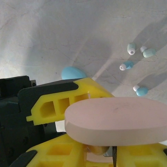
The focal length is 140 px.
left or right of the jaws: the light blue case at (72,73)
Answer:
left
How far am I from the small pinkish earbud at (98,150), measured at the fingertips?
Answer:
1.4 cm
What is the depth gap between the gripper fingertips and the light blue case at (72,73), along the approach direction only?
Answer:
21.0 cm
